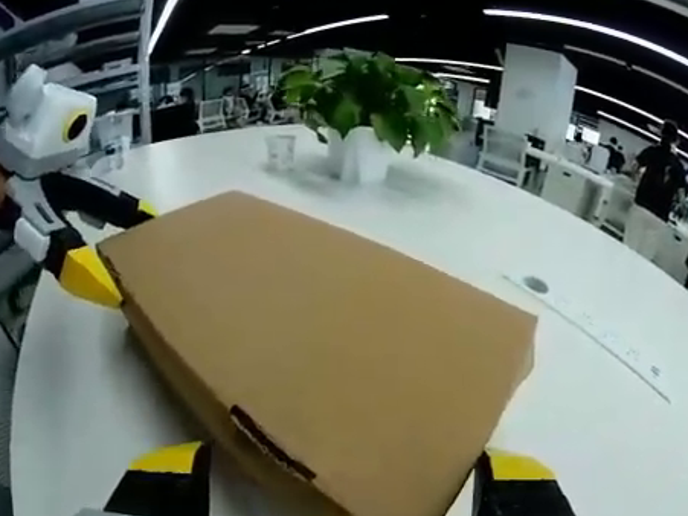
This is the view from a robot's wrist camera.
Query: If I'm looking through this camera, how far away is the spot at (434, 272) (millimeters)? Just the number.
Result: 184
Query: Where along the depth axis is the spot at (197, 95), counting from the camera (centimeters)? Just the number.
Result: 531.0
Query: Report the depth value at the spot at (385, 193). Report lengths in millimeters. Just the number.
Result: 653
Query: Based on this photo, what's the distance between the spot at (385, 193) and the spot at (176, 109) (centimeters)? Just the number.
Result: 248.5
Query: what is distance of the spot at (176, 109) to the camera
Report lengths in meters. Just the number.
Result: 2.270
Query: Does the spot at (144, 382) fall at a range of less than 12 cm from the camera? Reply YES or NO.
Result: NO.
